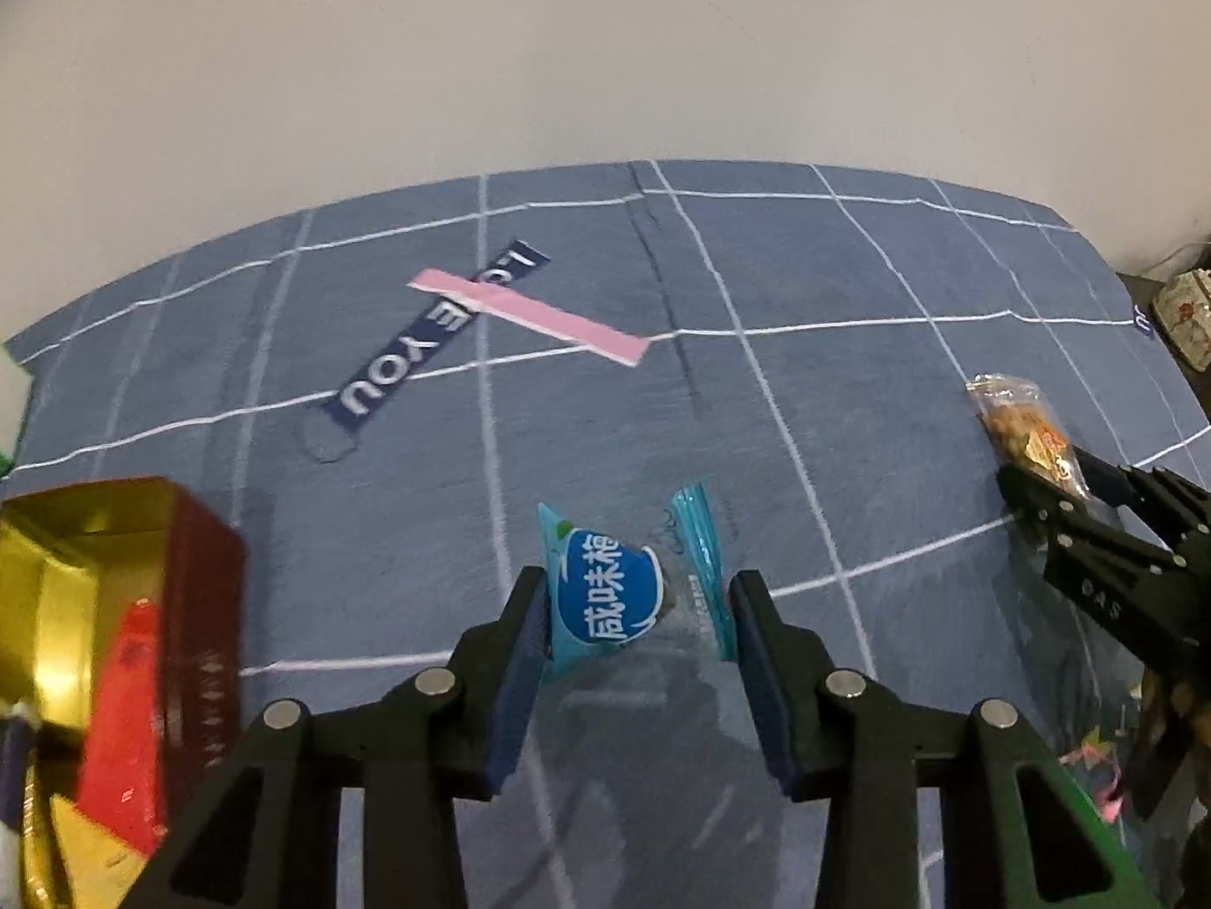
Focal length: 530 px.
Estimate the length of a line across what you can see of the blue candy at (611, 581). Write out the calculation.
Physical size ≈ 3.9 cm
Edges: (548, 587), (721, 571)
Size in the image = √((721 − 548)² + (587 − 571)²) = 174 px
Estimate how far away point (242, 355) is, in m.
0.225
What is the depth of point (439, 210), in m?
0.292
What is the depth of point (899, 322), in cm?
26.6
